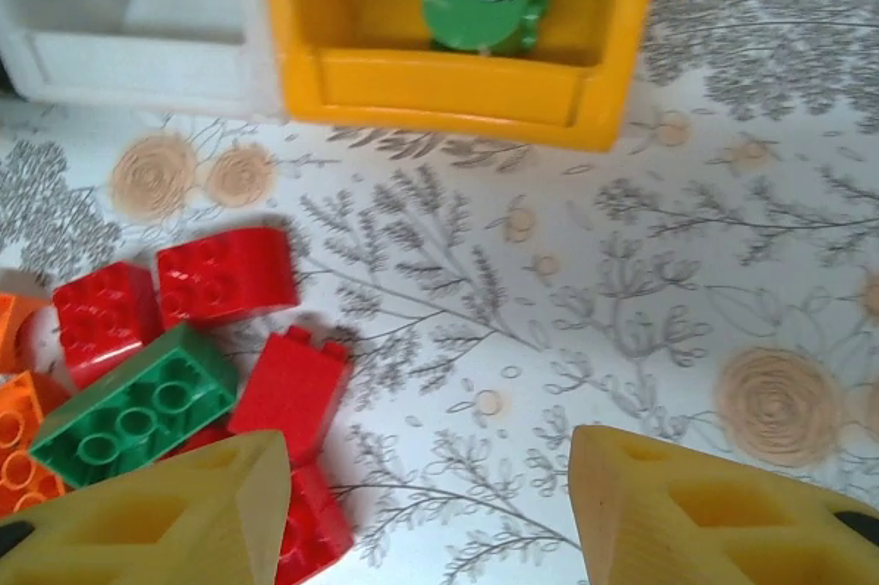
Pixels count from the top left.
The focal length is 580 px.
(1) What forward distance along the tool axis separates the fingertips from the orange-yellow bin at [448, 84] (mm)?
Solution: The orange-yellow bin at [448, 84] lies ahead of the gripper tips, along the gripper axis, by 130mm.
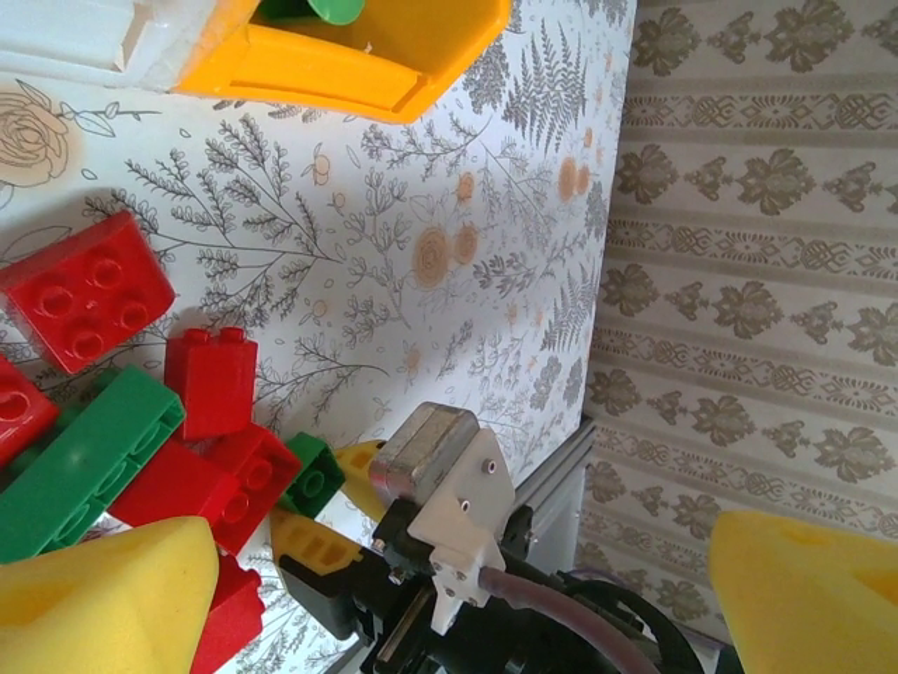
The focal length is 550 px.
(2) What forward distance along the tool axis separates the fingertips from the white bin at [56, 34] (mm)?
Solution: The white bin at [56, 34] lies ahead of the gripper tips, along the gripper axis, by 82mm.
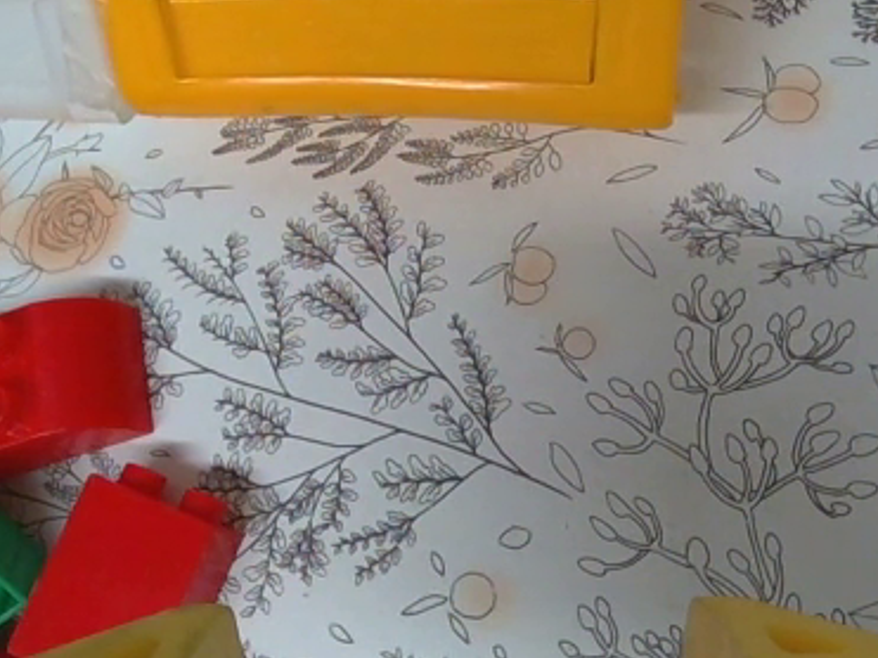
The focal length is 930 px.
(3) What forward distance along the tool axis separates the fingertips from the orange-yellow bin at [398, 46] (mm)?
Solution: The orange-yellow bin at [398, 46] lies ahead of the gripper tips, along the gripper axis, by 117mm.
